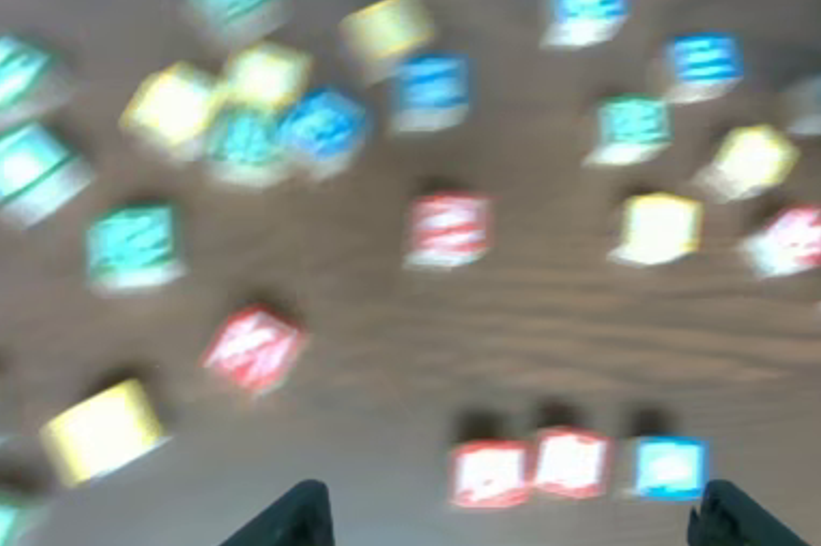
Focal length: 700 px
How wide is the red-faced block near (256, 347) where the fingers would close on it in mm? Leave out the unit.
37
